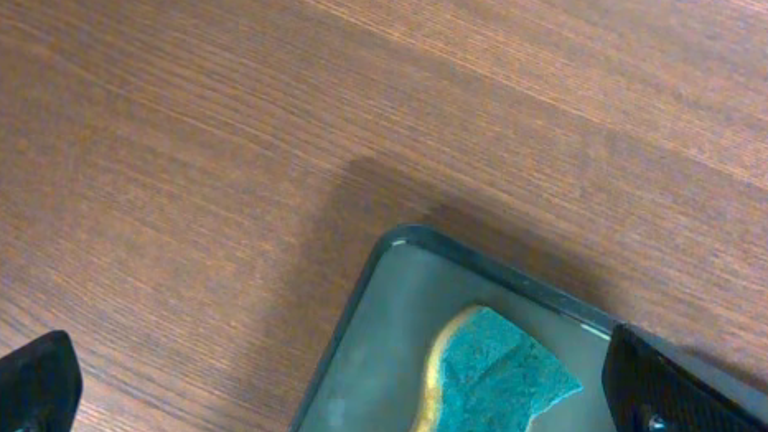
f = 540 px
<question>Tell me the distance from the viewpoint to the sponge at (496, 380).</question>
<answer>Roughly 29.6cm</answer>
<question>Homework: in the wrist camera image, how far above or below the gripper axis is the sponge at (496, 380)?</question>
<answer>Down by 16.3cm</answer>
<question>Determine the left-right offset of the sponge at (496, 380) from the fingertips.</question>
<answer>Right by 8.4cm</answer>
